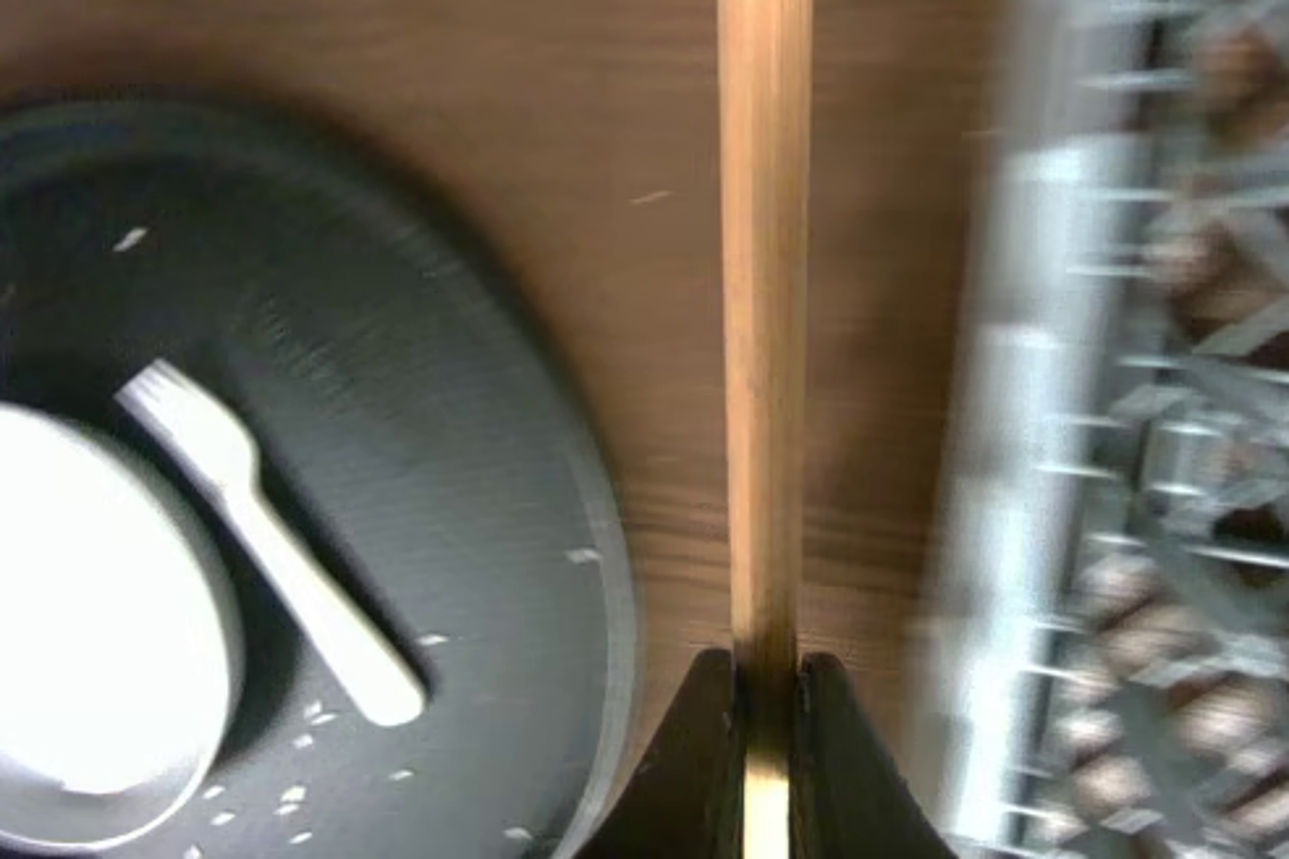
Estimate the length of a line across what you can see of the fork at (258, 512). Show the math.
Actual size ≈ 16.9 cm
Opposite edges: (148, 370), (418, 717)
Size in the image = √((418 − 148)² + (717 − 370)²) = 440 px
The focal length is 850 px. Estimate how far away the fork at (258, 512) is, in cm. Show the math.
Distance from the camera = focal length × actual size ÷ size in the image = 850 × 16.9 ÷ 440 = 32.6 cm
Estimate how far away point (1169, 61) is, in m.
0.241
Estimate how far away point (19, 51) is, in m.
0.315
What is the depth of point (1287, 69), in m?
0.241
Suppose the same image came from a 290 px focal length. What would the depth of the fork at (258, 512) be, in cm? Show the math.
Distance from the camera = focal length × actual size ÷ size in the image = 290 × 16.9 ÷ 440 = 11.1 cm
